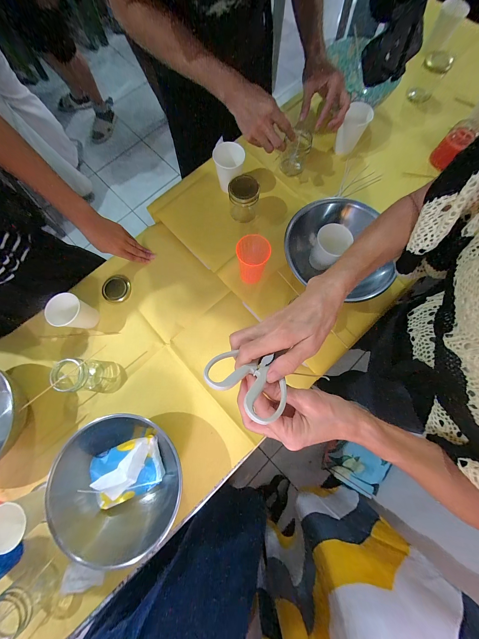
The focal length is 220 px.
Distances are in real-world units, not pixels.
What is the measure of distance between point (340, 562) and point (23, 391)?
0.850 m

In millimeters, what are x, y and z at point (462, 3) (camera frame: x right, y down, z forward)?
(619, -878, 621)

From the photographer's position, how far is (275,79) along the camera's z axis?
6.446 feet

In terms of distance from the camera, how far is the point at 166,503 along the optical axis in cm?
43.4

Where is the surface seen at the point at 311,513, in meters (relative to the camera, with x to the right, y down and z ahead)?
(0.247, 0.665, 0.766)

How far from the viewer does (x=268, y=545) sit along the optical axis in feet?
2.518

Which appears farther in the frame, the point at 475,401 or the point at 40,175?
the point at 40,175

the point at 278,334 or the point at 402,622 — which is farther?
the point at 402,622

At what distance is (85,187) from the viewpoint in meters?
1.265

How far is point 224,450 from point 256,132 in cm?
68.3

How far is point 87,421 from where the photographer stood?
19.77 inches

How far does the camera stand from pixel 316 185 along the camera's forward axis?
602mm

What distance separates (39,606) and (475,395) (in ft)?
2.582

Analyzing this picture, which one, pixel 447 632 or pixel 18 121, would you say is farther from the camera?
pixel 18 121

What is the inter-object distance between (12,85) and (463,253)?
152.5cm

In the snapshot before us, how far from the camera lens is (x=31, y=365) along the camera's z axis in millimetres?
526

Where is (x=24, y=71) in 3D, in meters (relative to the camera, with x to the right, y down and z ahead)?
(-1.342, -1.545, 1.392)

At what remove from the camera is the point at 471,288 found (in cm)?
23.7

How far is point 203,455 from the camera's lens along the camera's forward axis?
48.4 cm

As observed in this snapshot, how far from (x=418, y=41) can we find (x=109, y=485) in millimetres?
845

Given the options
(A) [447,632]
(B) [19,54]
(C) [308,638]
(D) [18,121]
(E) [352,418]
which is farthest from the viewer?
(B) [19,54]

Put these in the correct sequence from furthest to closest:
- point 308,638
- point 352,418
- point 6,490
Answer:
point 308,638 → point 6,490 → point 352,418

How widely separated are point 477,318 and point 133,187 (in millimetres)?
1613
